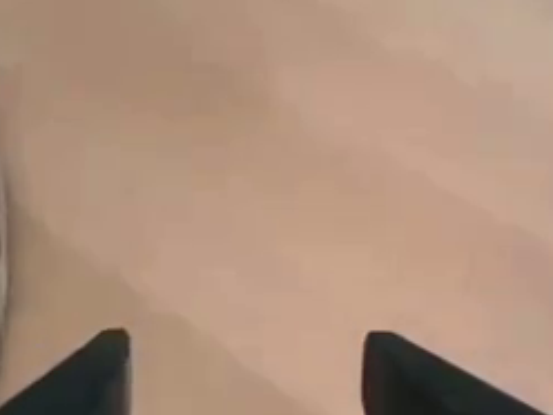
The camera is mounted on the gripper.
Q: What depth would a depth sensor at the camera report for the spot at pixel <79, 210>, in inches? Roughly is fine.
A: 11 in.
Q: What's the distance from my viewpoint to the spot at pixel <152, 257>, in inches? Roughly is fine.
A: 10 in.
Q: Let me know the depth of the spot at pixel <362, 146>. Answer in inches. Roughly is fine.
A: 11 in.
